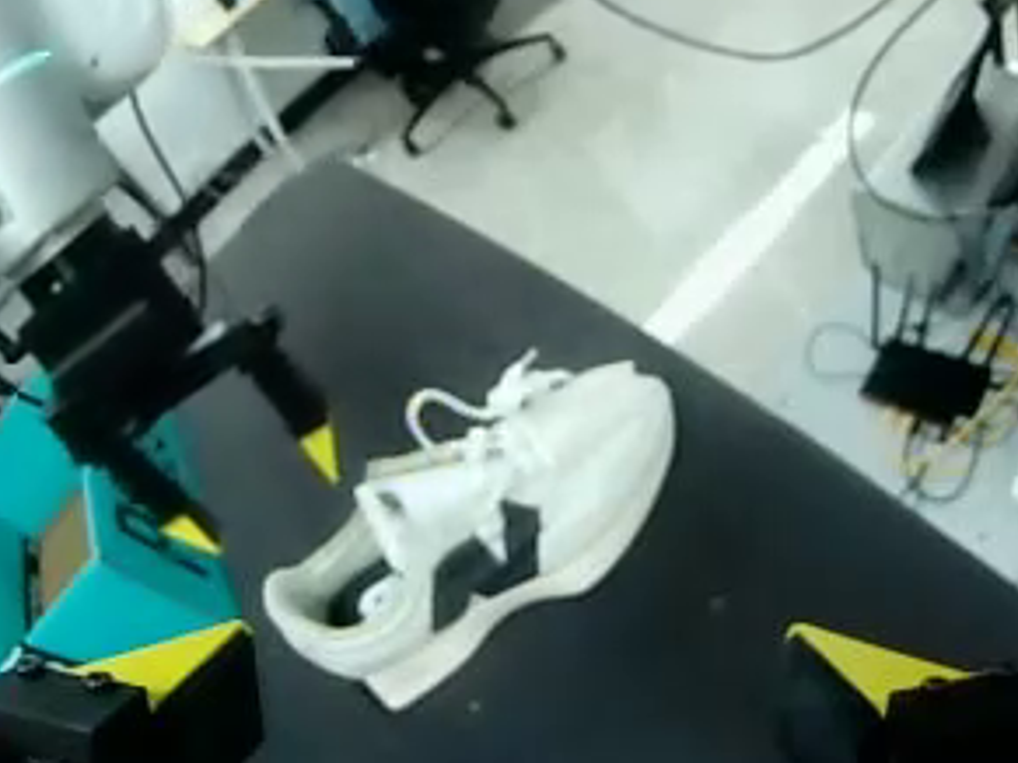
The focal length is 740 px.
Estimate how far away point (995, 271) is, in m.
0.99
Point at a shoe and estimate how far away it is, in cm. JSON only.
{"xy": [502, 519], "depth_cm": 42.9}
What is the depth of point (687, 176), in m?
1.82
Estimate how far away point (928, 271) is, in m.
1.07
